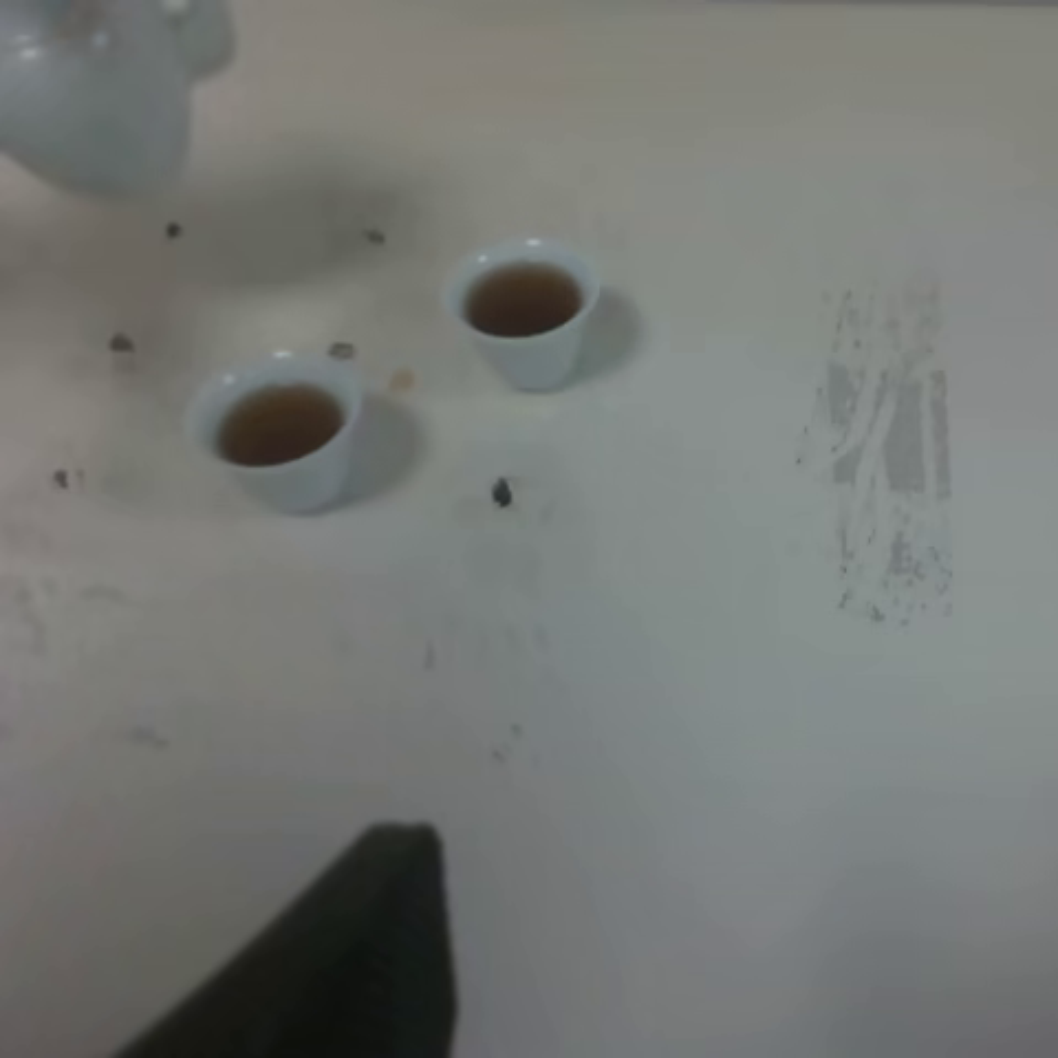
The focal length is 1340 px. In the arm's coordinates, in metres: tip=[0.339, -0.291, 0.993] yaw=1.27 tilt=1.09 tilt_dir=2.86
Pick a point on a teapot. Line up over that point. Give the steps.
Teapot: at (95, 71)
Spot straight below the gripper: below the picture
Gap right in the picture ≈ -0.178 m
Gap up in the picture ≈ 0.312 m
Picture right, in the arm's axes = (cos(yaw), sin(yaw)) = (cos(1.27), sin(1.27)) = (0.296, 0.955)
Picture up, in the arm's axes = (-sin(yaw), cos(yaw)) = (-0.955, 0.296)
Move = gap right · picture right + gap up · picture up = -0.178 · (0.296, 0.955) + 0.312 · (-0.955, 0.296) = (-0.351, -0.078) m
Goal = tip + move = (0.339, -0.291) + (-0.351, -0.078) = (-0.012, -0.369) m
Length of the move = √((-0.351)² + (-0.078)²) = 0.360 m
Lined up before the move (within 0.02 m)? 0.360 ≥ 0.02, so no
